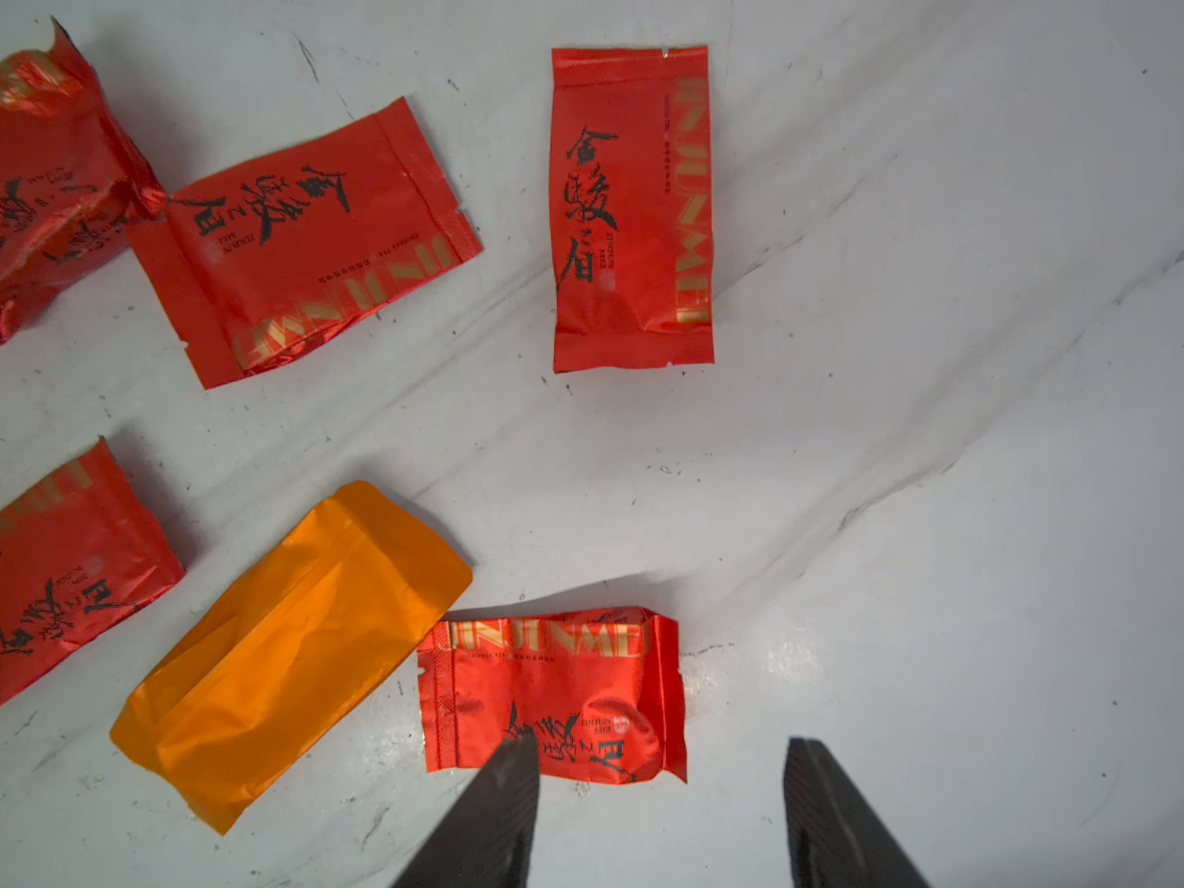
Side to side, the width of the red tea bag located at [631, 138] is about 0.054 m.
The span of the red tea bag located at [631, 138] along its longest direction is 0.109 m.
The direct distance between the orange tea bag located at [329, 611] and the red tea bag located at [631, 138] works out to 0.181 m.
